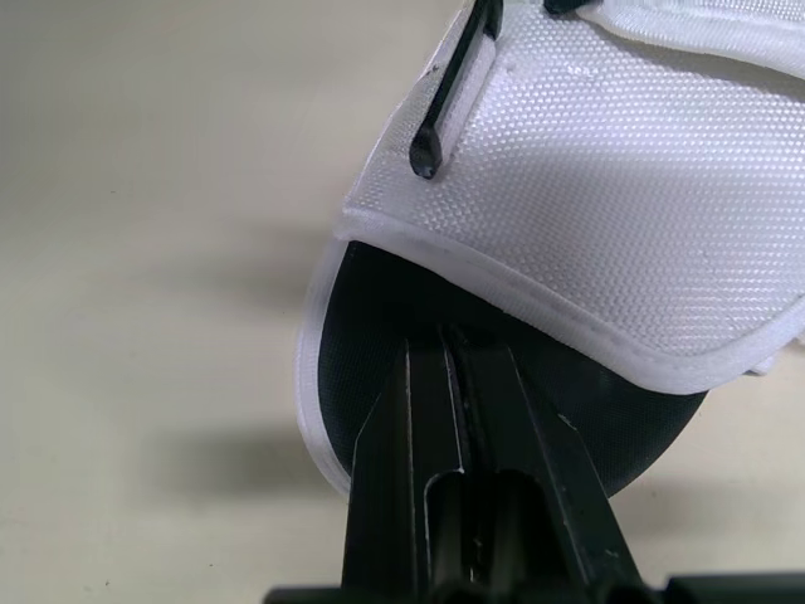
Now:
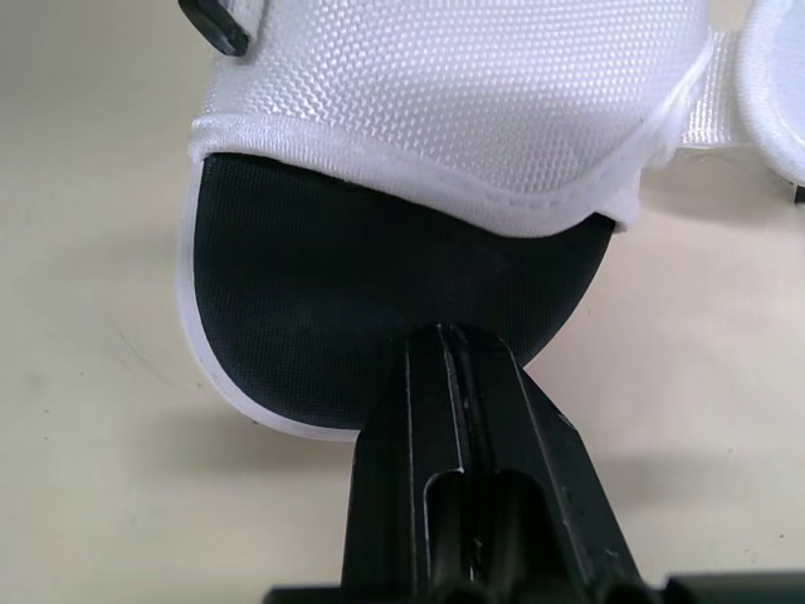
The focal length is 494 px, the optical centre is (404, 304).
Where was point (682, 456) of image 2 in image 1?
out of view
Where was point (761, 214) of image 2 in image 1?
out of view
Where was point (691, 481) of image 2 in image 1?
out of view
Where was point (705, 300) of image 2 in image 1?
out of view
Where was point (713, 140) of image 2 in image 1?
out of view
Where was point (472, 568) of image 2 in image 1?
on the gripper
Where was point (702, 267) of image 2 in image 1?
out of view
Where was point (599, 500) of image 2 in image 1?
on the gripper
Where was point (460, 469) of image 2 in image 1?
on the gripper
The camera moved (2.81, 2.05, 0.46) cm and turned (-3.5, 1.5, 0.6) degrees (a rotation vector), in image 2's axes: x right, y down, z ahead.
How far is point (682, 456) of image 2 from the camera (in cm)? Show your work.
In image 1: out of view, so can't triangulate
Depth by eye ≈ 12.5 cm
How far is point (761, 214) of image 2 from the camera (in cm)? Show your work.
In image 1: out of view, so can't triangulate
Depth by eye ≈ 14.7 cm
